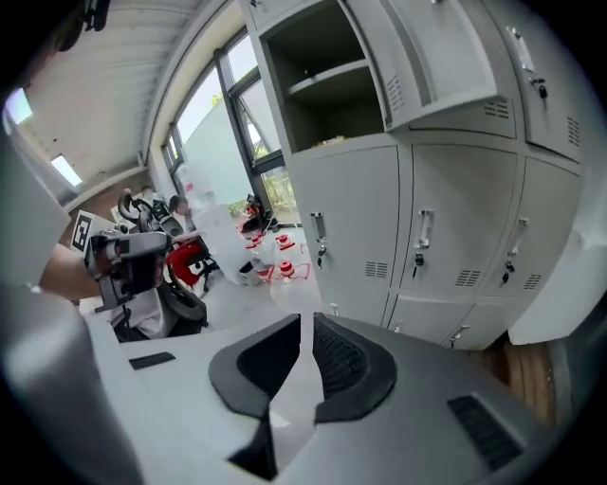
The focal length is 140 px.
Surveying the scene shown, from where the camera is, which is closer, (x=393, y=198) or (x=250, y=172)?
(x=393, y=198)

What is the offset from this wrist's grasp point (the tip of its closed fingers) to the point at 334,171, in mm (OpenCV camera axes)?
(80, -231, 227)

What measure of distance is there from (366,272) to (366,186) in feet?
0.908

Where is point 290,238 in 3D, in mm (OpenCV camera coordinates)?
(-132, -46, 1327)

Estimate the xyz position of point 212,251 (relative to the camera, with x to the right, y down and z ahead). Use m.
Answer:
(-0.914, 0.082, 1.285)

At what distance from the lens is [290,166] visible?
14.93 inches

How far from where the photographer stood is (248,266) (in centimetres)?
139.6

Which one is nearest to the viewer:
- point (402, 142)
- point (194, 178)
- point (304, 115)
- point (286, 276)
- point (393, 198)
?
point (402, 142)

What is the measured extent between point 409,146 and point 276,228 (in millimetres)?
1400

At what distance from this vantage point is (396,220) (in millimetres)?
318

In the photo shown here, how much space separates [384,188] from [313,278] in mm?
531

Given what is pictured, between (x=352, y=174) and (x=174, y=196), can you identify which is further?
(x=174, y=196)

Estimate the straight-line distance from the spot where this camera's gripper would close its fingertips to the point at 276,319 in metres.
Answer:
1.049

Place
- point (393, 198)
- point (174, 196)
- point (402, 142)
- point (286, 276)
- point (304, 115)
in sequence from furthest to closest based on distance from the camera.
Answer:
1. point (174, 196)
2. point (286, 276)
3. point (304, 115)
4. point (393, 198)
5. point (402, 142)

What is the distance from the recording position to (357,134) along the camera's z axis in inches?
20.67

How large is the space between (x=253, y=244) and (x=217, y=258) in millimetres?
527

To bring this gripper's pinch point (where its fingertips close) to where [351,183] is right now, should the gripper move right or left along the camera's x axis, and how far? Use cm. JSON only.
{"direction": "right", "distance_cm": 12.1}

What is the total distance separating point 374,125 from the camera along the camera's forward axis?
48.4cm

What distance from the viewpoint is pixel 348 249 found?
437mm

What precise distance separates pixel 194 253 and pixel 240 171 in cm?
105.7

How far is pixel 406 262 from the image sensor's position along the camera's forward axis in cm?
36.1

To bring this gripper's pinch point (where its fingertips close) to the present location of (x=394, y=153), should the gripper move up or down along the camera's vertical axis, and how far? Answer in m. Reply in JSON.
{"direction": "up", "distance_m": 0.243}

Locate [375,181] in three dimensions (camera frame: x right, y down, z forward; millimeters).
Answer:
(162, -143, 298)

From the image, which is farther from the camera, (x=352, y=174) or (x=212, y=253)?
(x=212, y=253)

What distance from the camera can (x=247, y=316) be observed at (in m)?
1.070

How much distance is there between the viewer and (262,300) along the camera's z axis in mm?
1191

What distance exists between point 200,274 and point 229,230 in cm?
82.2
